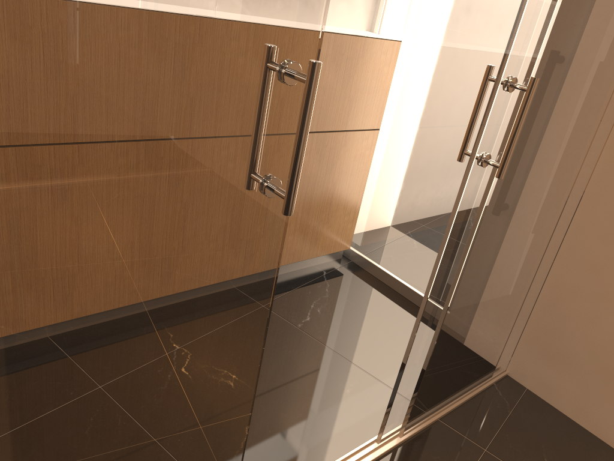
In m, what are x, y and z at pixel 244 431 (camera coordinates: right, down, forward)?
(-0.18, 0.57, 1.51)

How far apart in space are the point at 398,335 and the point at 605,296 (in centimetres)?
105

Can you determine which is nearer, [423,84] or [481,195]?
[481,195]

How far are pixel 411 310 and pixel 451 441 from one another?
3.30 feet

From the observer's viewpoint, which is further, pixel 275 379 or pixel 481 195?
pixel 275 379

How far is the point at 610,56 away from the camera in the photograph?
1920 mm

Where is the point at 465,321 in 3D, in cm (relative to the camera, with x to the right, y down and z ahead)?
(64, 37, 214)

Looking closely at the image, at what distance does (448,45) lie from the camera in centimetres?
286

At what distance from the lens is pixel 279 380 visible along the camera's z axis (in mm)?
2451

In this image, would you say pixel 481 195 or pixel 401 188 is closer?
pixel 481 195

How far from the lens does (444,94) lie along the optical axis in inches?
115

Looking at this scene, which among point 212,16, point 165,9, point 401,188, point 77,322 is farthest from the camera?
point 401,188

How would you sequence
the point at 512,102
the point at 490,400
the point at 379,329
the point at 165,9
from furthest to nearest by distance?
1. the point at 379,329
2. the point at 490,400
3. the point at 512,102
4. the point at 165,9

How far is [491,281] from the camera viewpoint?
2.14m

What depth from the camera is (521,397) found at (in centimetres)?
267

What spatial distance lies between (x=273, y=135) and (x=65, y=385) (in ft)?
2.10

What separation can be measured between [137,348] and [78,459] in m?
0.28

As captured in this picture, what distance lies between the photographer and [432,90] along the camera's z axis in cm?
298

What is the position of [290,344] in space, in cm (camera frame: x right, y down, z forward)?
(-8, 58, 270)

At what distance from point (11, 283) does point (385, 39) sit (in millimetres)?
2523

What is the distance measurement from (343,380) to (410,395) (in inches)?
16.9

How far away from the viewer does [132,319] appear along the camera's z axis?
1069mm

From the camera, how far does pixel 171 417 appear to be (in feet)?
4.19
